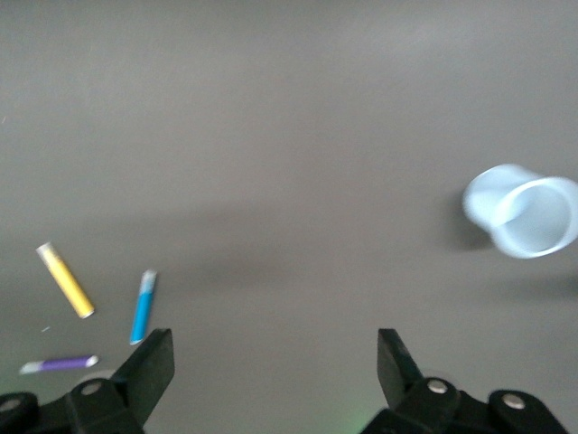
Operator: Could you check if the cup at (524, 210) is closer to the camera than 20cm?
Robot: No.
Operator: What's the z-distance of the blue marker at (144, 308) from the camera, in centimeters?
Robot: 54.9cm.
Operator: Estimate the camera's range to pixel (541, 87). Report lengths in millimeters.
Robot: It's 422mm away.
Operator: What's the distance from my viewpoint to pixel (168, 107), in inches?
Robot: Estimated at 18.0in.
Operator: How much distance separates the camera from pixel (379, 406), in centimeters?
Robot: Roughly 59.0cm from the viewpoint.
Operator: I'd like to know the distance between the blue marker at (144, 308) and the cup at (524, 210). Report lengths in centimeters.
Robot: approx 57.2cm
